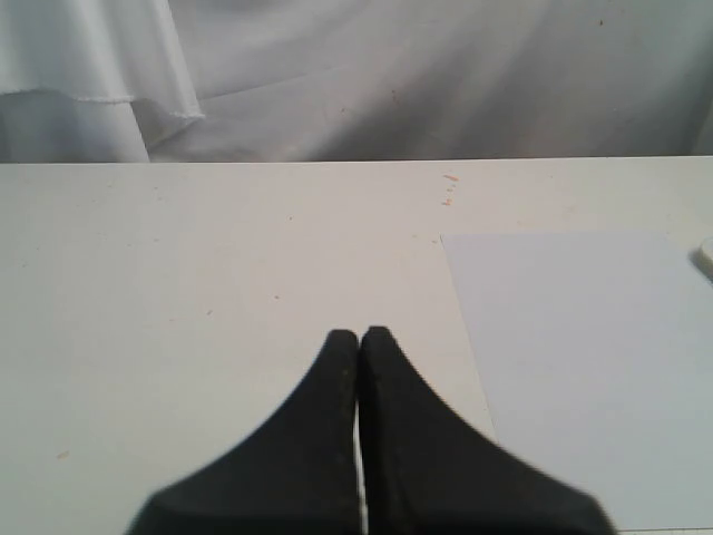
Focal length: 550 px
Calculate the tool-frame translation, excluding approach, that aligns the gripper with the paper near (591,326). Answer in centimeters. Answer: The in-plane displacement from the gripper axis to the paper near (591,326) amounts to 18.4 cm to the right and 14.1 cm down.
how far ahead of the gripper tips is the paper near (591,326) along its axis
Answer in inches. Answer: Estimated 11.1 in.
